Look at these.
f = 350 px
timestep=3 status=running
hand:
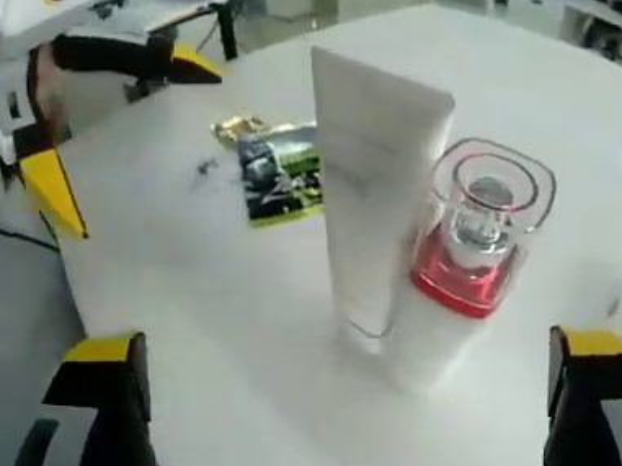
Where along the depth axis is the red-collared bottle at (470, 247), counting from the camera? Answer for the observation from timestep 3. 0.104 metres.
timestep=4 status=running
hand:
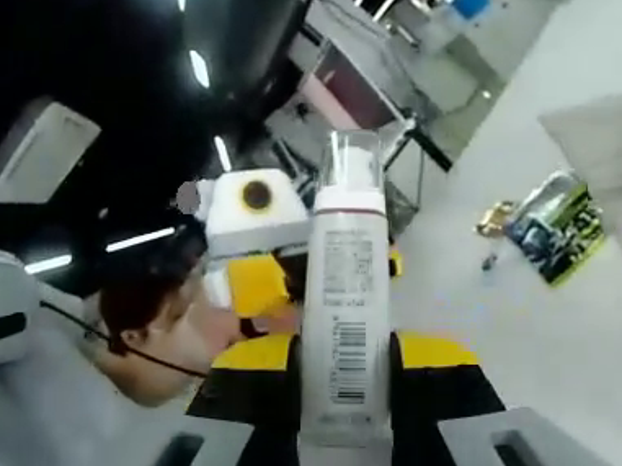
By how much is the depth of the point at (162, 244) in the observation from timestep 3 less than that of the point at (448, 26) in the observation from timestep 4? 2.352 metres.
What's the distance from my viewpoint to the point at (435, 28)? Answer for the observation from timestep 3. 0.718 metres.
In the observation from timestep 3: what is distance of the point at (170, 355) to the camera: 0.237 metres.
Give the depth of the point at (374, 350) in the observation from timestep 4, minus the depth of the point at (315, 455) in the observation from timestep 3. -0.081 metres.
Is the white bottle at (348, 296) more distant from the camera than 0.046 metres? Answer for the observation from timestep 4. Yes.
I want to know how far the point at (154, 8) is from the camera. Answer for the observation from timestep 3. 0.547 metres.
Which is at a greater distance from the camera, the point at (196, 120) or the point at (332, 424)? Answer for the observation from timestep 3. The point at (196, 120).
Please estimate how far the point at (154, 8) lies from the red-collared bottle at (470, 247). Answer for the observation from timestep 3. 0.737 metres.
